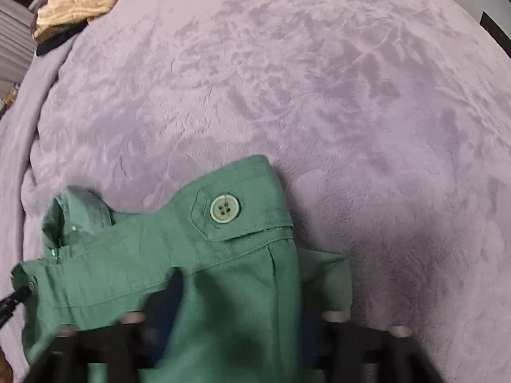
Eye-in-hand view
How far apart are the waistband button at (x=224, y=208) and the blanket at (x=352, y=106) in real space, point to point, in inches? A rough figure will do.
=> about 5 inches
